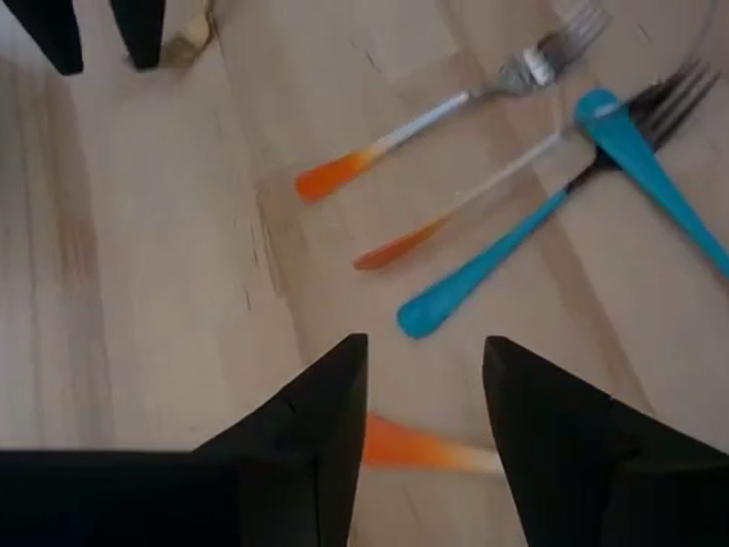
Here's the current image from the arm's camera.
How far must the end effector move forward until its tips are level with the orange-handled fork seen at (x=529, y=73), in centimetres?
About 17.2 cm.
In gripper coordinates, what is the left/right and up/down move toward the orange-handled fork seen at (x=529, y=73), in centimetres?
Right: 6.0 cm / up: 6.8 cm.
